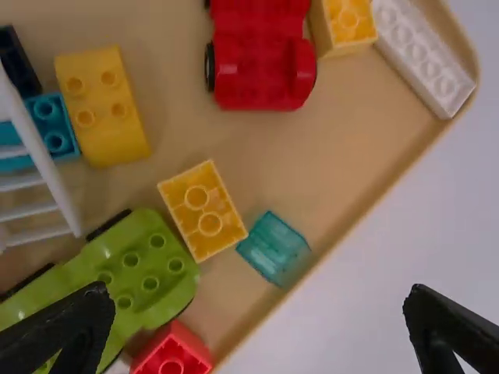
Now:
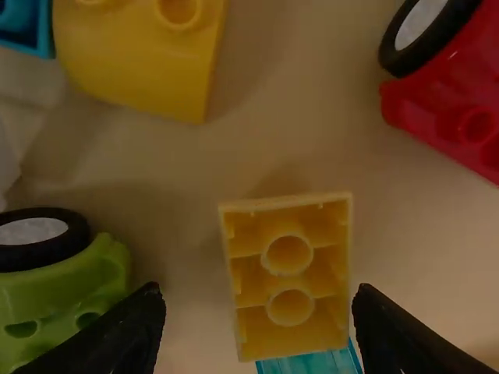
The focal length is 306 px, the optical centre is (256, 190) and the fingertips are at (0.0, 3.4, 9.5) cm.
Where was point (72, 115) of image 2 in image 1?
[95, 181]
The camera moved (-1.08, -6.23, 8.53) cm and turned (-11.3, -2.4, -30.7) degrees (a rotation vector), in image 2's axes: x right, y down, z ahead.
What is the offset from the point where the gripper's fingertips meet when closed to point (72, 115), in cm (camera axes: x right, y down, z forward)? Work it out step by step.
In image 1: (95, 181)
Lens distortion: small
Without the rotation = (95, 181) rotated by (11.3, 2.4, 30.7) degrees = (147, 42)
Parallax in x = 147 - 72 = 75 px
Pixels from centre = 147 - 256 = -109 px
Depth = (focal length * move right - pixels from centre * move ahead) / parallax = (306 * (-1.08) - (-109) * 8.53) / 75 = (-330.48 - (-929.77)) / 75 = 599.29 / 75 = 8.0 cm
Right of the camera = (x - centre x) * depth / focal length = (72 - 256) * 8.0 / 306 = -4.8 cm
Down from the camera = (y - centre y) * depth / focal length = (115 - 190) * 8.0 / 306 = -2.0 cm
Offset = (right, down, depth) - fingertips = (-4.8, -2.0, 8.0) - (0.0, 3.4, 9.5) = (-4.8, -5.4, -1.5) cm
Between the fingers? no
